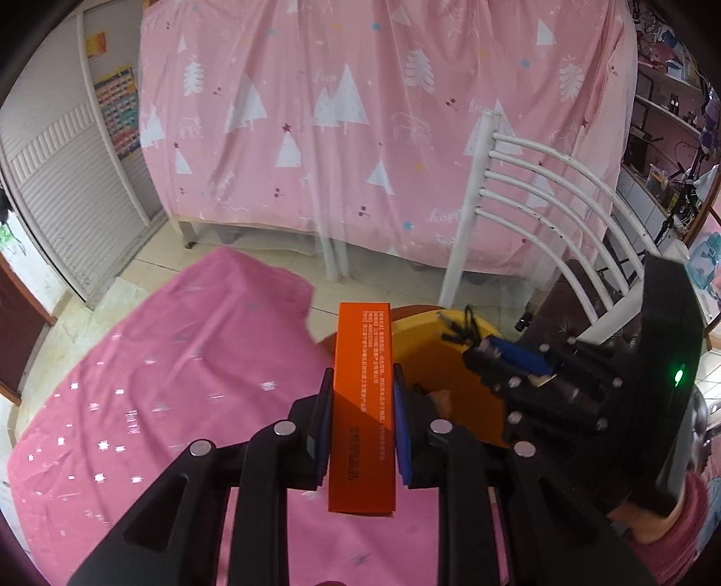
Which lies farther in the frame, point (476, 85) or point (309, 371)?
point (476, 85)

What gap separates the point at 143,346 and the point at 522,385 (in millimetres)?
308

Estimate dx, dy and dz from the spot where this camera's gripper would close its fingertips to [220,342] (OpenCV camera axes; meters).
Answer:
(-0.116, -0.006, 0.072)

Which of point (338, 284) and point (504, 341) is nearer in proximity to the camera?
point (504, 341)

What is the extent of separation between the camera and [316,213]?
38.88 inches

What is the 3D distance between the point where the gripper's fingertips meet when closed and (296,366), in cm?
7.8

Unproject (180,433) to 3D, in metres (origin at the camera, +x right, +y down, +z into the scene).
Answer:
(-0.135, 0.094, 0.158)

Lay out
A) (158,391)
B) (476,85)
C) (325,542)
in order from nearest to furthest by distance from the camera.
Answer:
(325,542) → (158,391) → (476,85)

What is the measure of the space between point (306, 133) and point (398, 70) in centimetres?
38.7

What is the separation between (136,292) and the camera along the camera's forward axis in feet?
4.127

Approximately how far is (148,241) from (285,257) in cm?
122.1

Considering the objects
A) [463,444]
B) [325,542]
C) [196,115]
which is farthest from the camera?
[196,115]

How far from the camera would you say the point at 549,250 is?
35.1 centimetres

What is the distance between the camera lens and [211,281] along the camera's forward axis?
0.796 ft

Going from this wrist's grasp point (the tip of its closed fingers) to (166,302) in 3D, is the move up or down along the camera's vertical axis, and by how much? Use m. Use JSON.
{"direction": "up", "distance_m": 0.040}

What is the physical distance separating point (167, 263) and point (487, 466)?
1831 mm

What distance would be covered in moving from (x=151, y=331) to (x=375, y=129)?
0.829 meters

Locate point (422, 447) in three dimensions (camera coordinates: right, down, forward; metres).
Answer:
(0.018, 0.041, 0.073)

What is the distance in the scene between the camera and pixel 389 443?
0.090 m

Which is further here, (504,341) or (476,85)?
(476,85)

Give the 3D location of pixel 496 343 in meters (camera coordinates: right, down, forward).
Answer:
(0.098, 0.026, 0.185)

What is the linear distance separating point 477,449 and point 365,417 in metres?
0.043

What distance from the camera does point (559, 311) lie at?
525 millimetres

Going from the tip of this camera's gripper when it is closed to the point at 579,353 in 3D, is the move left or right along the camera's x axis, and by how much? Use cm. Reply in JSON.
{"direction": "right", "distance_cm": 15.6}

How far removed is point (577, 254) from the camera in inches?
11.94

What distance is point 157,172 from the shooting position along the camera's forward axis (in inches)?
39.92

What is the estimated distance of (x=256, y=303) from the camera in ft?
0.739
